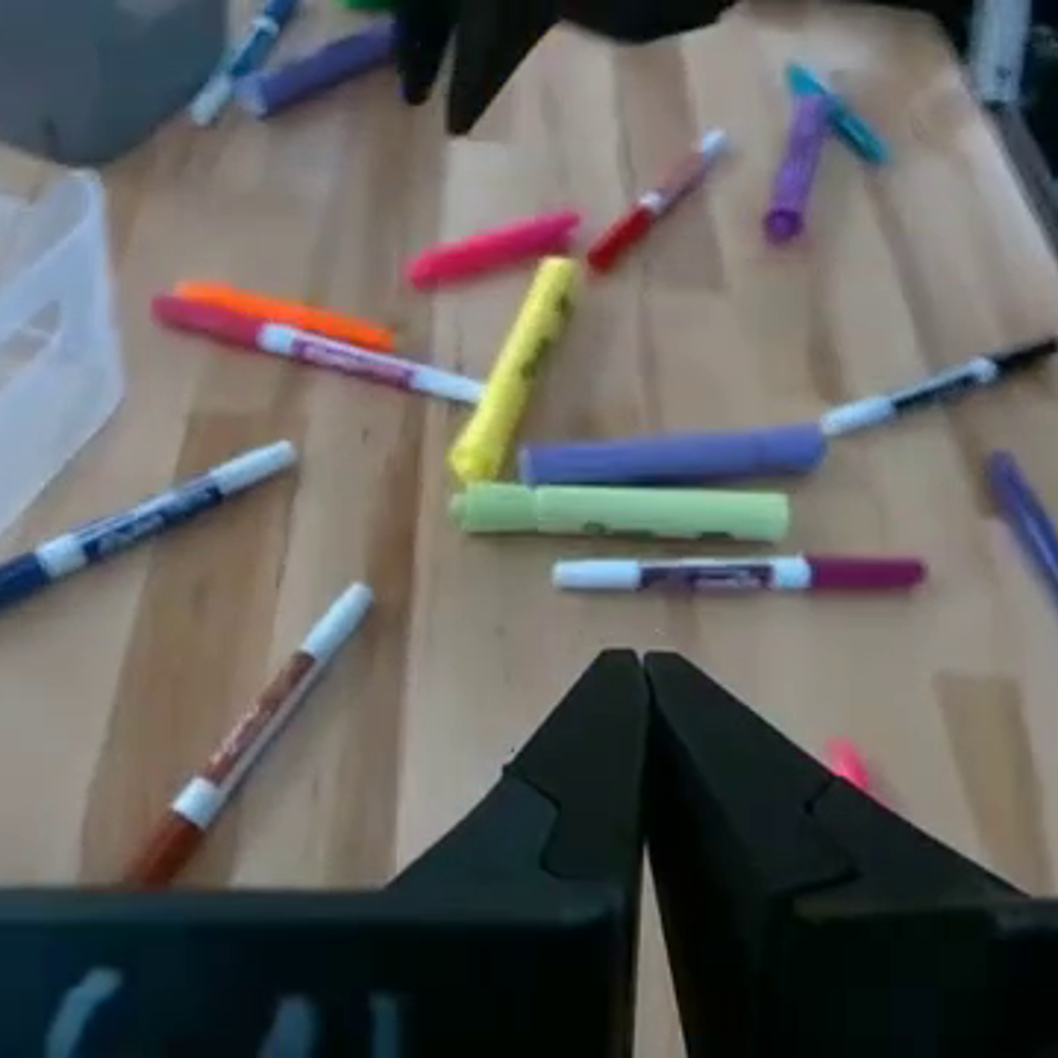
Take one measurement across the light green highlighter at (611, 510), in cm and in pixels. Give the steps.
Actual size ≈ 12.1 cm
Endpoints: (450, 505), (788, 517)
Apparent size = √((788 - 450)² + (517 - 505)²) = 338 px
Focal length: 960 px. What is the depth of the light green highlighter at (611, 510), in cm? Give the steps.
Distance = focal length × actual size / apparent size = 960 × 12.1 / 338 = 34.4 cm
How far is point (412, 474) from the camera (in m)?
0.35
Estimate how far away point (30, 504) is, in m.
0.32
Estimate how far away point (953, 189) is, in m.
0.51
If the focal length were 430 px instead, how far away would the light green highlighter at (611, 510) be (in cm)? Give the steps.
Distance = focal length × actual size / apparent size = 430 × 12.1 / 338 = 15.4 cm
